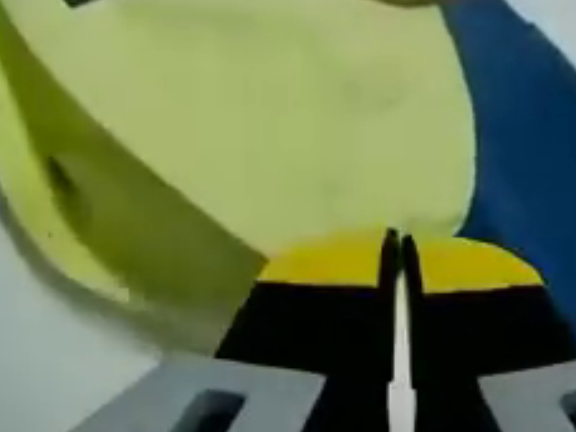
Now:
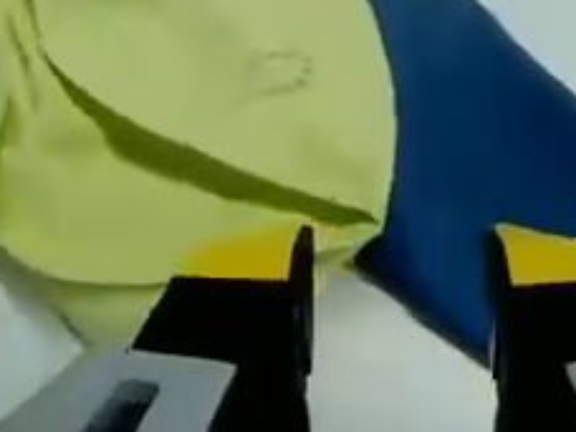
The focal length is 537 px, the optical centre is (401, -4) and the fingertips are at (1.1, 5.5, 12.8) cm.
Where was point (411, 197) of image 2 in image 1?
[492, 220]
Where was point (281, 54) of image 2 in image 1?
[371, 80]
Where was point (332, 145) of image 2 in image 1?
[420, 164]
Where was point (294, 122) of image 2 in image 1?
[386, 143]
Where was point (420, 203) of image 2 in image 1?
[501, 226]
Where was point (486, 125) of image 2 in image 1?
[554, 147]
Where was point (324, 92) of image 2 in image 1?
[411, 116]
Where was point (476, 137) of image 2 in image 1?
[545, 159]
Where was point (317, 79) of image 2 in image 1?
[404, 104]
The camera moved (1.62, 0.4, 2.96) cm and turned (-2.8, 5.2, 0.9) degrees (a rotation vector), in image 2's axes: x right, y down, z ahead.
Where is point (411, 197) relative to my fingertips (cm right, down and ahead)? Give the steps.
Match in image 1: (492, 220)
Lens distortion: too large to triangulate
Depth: about 20.0 cm
Right of the camera: about 0.4 cm
Down from the camera: about 7.9 cm
From the fingertips = (right, down, depth) - fingertips = (0.4, 7.9, 20.0) - (1.1, 5.5, 12.8) = (-0.7, 2.4, 7.2) cm
If I closed now, would that point be between the fingertips? no
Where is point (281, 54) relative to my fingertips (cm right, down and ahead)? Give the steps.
Match in image 1: (371, 80)
Lens distortion: small
Corrected for the turn = (371, 80) rotated by (2.8, -5.2, -0.9) degrees = (323, 55)
Disparity in x = 323 - 281 = 42 px
Pixels from centre = 323 - 401 = -78 px
Depth = (focal length * move right - pixels from centre * move ahead) / disparity = (537 * 1.62 - (-78) * 2.96) / 42 = (869.94 - (-230.88)) / 42 = 1100.82 / 42 = 26.2 cm
Right of the camera: about -6.0 cm
Down from the camera: about 2.9 cm
From the fingertips = (right, down, depth) - fingertips = (-6.0, 2.9, 26.2) - (1.1, 5.5, 12.8) = (-7.1, -2.6, 13.4) cm
If I closed now, would that point be between the fingertips? no
